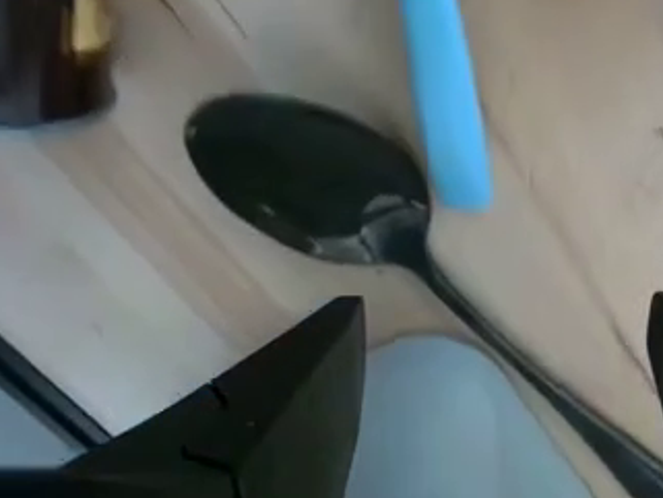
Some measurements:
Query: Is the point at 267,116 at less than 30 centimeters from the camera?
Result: yes
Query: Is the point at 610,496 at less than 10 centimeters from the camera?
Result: no
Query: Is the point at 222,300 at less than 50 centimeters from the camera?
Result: yes
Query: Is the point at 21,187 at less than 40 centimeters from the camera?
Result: yes
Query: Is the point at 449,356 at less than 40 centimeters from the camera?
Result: yes
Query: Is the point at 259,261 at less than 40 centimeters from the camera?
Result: yes
